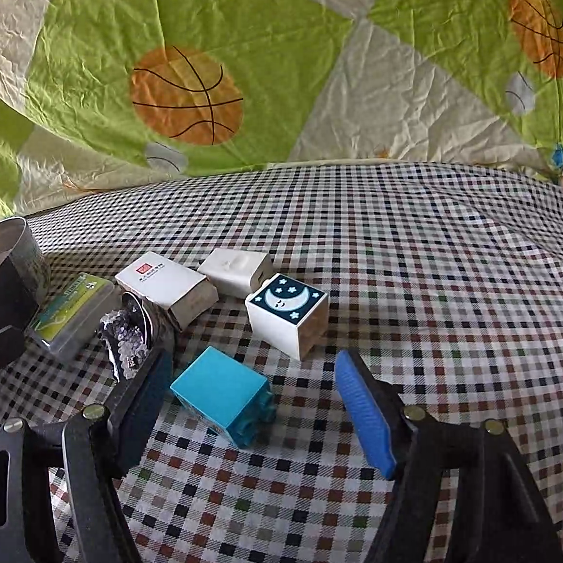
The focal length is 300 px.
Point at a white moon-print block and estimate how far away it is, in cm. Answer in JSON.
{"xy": [288, 314], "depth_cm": 15.8}
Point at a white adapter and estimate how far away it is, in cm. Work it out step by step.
Location: (235, 271)
Edge pixels: (216, 287), (255, 251)
Apparent span = √((255 - 216)² + (287 - 251)²) = 53 px
Physical span ≈ 4.0 cm
Distance = focal length × physical span / apparent span = 300 × 4.0 / 53 = 22.6 cm
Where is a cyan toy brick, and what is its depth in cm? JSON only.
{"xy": [220, 392], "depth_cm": 12.8}
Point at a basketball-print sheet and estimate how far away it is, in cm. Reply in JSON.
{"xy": [249, 86], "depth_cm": 32.4}
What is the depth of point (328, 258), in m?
0.236
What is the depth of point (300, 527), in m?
0.095
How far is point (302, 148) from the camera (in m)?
0.385
